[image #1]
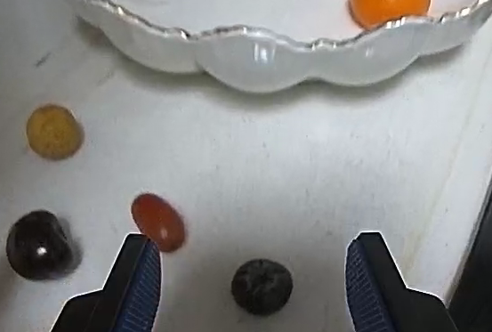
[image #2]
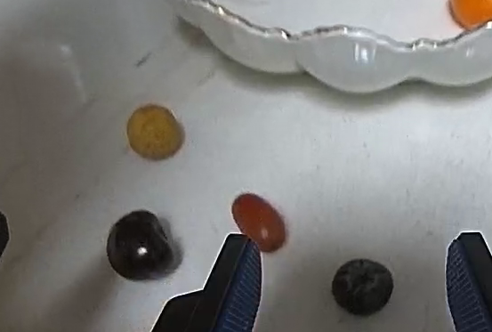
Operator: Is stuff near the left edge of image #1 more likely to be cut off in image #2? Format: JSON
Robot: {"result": "no"}
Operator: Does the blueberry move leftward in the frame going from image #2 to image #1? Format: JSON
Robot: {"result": "yes"}
